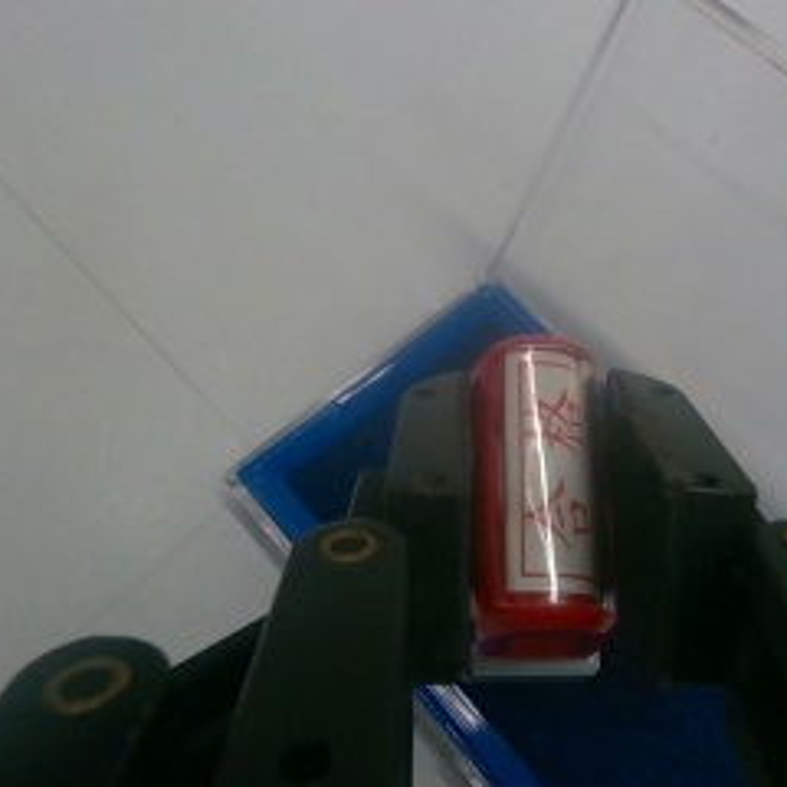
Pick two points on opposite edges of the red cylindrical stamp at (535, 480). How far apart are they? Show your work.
True span ≈ 4.6 cm
Opposite edges: (528, 336), (545, 657)
Apparent span = √((545 - 528)² + (657 - 336)²) = 321 px
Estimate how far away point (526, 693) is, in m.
0.150
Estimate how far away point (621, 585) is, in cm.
9.0
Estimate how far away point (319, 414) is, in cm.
17.0
